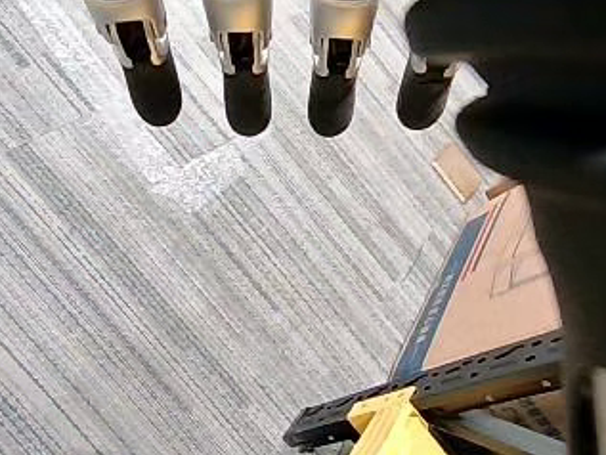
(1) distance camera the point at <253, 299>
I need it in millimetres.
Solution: 757 millimetres
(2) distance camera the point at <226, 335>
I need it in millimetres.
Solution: 714 millimetres
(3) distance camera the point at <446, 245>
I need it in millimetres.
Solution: 1065 millimetres
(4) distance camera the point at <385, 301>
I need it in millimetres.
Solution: 905 millimetres
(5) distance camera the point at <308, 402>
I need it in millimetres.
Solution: 743 millimetres
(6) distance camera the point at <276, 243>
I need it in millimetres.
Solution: 821 millimetres
